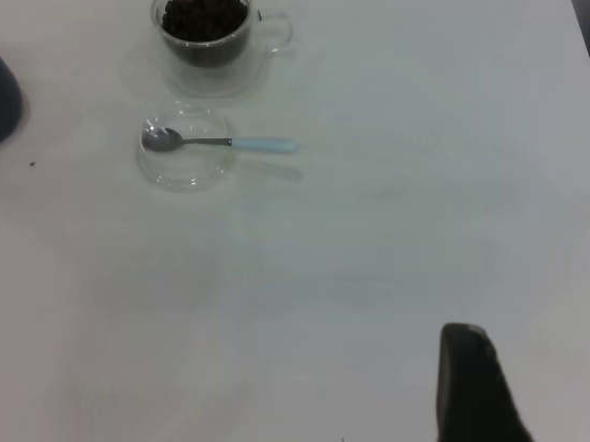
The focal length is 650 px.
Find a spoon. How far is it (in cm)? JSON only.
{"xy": [157, 138], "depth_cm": 56.7}
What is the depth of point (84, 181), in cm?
54.9
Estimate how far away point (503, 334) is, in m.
0.480
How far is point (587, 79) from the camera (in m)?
0.615
